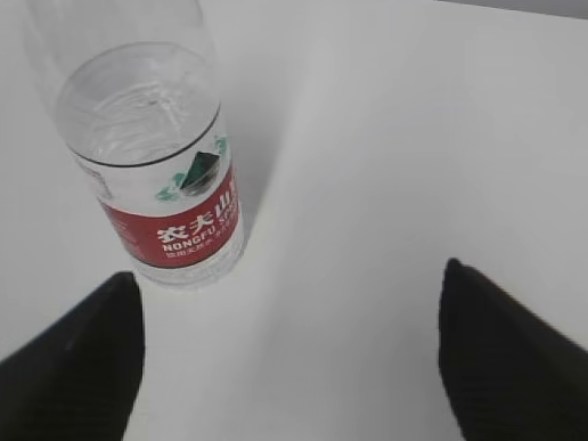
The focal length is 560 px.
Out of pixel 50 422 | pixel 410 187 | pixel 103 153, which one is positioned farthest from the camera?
pixel 410 187

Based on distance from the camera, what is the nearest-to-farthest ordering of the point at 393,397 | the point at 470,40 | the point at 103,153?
1. the point at 103,153
2. the point at 393,397
3. the point at 470,40

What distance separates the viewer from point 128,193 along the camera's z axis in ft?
0.76

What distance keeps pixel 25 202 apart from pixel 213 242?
0.14 m

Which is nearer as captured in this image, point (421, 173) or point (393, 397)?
point (393, 397)

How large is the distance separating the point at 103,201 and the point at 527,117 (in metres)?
0.28

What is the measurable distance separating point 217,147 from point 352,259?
121 mm

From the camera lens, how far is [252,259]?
32.6 cm

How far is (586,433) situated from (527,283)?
0.26m

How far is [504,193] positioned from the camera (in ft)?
1.13

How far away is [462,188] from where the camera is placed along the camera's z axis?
345 mm

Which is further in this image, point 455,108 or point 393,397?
point 455,108

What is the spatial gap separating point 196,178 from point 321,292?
111 mm

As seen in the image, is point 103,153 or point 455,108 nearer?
point 103,153

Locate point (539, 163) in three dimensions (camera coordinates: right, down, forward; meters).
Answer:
(0.155, -0.036, 0.353)

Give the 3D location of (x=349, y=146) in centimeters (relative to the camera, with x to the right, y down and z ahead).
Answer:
(3.6, -4.8, 36.3)

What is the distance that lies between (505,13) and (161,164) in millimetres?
323

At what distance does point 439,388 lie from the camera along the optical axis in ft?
0.95

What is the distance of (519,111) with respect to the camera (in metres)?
0.37

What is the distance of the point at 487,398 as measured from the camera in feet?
0.33

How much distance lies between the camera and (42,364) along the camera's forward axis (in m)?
0.08

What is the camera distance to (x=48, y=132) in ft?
1.22

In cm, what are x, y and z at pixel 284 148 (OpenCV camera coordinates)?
(-0.6, -4.7, 36.3)
